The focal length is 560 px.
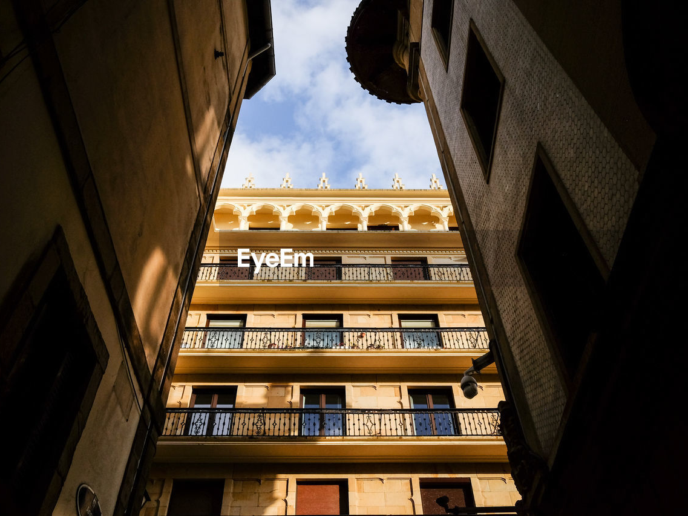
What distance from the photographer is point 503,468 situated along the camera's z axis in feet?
49.1

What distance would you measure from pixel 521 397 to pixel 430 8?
7.44 meters

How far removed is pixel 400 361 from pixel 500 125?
431 inches

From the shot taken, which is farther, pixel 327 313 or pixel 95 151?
pixel 327 313

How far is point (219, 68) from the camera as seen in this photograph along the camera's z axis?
10005 millimetres

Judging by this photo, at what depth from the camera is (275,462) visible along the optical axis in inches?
589

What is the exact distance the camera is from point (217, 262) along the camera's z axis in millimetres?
20802

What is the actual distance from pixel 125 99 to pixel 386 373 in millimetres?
13116

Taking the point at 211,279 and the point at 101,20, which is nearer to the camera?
the point at 101,20

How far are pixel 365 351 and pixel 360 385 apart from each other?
1.06 m

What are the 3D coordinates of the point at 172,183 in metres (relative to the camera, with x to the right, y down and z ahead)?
(-2.26, -0.98, 7.29)

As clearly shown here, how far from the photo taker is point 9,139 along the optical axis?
369 centimetres

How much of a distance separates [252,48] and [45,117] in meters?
9.58

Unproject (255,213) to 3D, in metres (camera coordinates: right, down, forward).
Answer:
(-3.76, -1.89, 23.46)

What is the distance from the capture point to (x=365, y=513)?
13.9 metres

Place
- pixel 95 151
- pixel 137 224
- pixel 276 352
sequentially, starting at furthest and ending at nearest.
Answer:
pixel 276 352 > pixel 137 224 > pixel 95 151

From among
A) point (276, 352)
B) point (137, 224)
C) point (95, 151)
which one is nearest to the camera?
point (95, 151)

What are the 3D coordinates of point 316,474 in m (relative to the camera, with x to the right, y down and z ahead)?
(-0.73, 5.78, 14.85)

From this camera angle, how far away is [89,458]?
16.4 feet

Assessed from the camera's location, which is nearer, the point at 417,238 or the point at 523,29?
the point at 523,29

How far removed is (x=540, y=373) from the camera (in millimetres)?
6085

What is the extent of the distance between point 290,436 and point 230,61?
9511 millimetres

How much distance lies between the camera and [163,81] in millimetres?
6942
